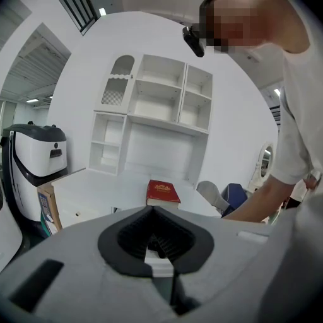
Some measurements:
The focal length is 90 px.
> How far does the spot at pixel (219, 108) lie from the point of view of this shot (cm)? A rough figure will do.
100 centimeters
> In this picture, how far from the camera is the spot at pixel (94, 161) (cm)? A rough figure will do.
79 centimeters
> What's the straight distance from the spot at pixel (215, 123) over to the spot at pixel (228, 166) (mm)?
583 millimeters
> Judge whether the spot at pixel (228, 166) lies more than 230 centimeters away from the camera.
no
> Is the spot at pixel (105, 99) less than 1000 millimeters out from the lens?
yes
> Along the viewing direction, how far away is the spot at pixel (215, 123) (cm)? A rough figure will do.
102 centimeters
